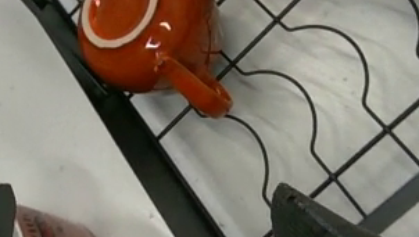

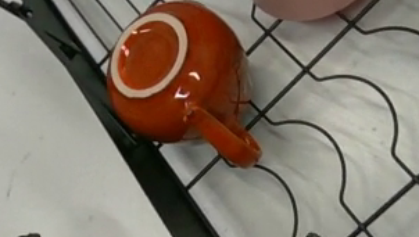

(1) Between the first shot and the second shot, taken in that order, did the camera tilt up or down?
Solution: Up.
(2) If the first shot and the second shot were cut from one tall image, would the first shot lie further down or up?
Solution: Down.
